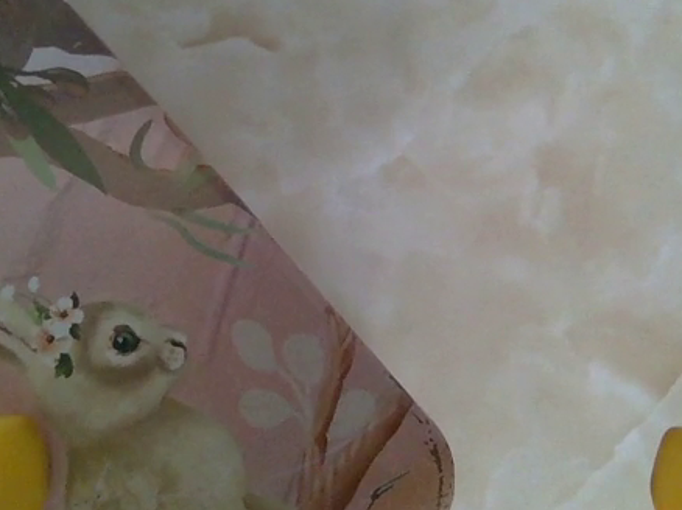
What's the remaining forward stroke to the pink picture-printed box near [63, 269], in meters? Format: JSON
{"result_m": 0.011}
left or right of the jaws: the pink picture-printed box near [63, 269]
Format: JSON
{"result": "left"}
